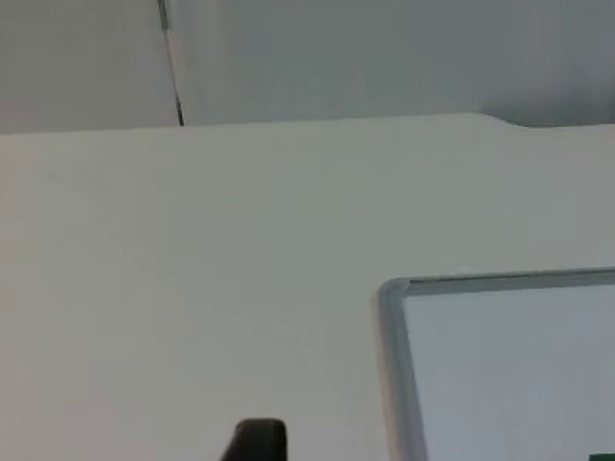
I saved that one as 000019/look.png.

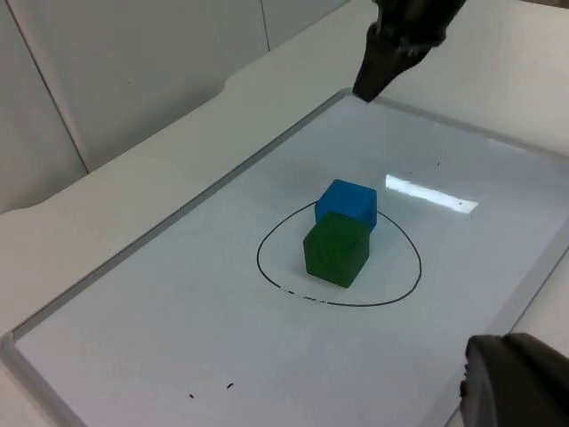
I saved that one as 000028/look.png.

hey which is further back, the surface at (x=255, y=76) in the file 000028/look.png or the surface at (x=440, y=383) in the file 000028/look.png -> The surface at (x=255, y=76) in the file 000028/look.png.
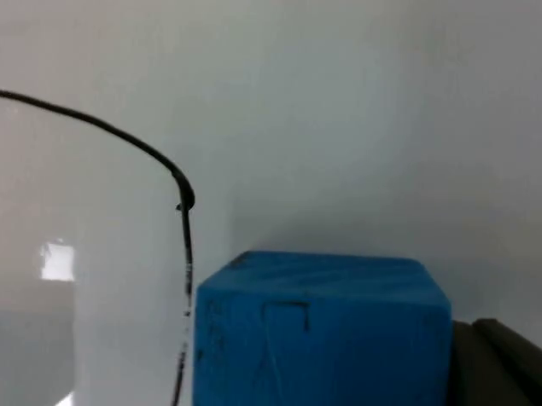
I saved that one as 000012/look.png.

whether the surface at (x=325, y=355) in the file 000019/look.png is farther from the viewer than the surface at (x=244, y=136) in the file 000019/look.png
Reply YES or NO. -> NO.
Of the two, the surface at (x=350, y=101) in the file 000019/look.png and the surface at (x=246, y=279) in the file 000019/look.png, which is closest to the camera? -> The surface at (x=246, y=279) in the file 000019/look.png.
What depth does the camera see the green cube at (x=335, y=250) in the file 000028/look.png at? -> 0.513 m.
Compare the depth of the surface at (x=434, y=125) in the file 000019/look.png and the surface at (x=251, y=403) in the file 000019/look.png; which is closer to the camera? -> The surface at (x=251, y=403) in the file 000019/look.png.
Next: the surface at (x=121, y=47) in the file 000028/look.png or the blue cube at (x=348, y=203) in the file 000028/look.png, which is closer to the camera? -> The blue cube at (x=348, y=203) in the file 000028/look.png.
